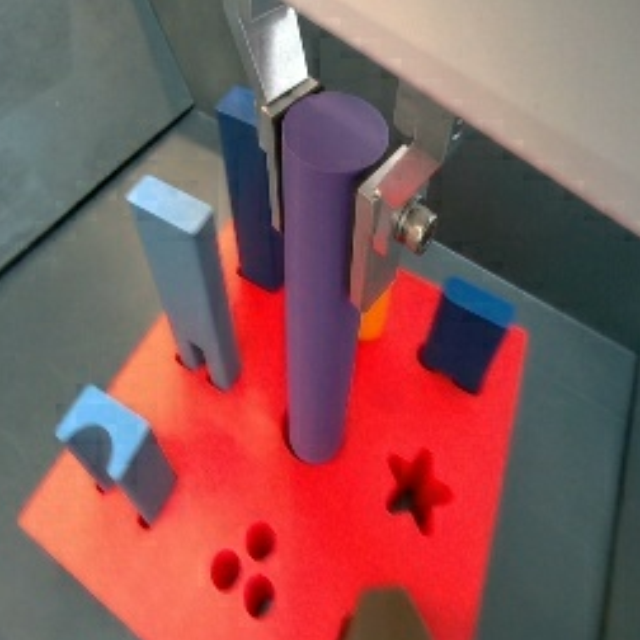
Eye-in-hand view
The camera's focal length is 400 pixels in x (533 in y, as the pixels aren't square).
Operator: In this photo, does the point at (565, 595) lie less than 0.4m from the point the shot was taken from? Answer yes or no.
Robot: Yes
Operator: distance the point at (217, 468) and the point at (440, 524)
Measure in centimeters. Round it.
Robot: Approximately 13cm
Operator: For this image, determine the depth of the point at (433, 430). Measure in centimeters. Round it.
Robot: Approximately 24cm
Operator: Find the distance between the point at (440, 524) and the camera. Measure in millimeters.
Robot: Approximately 215mm
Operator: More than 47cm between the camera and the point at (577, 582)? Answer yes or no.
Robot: No
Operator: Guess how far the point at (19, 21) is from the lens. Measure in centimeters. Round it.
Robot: Approximately 38cm
